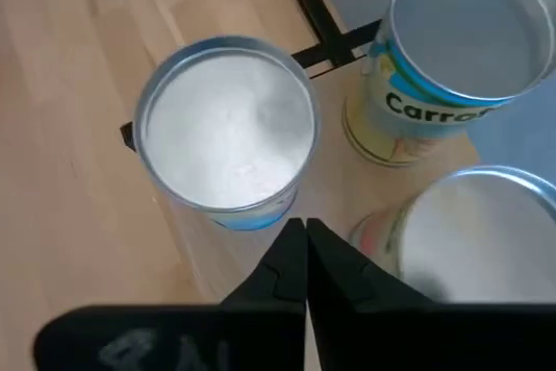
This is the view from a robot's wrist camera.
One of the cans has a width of 7 cm.
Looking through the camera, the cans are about 12 cm away.
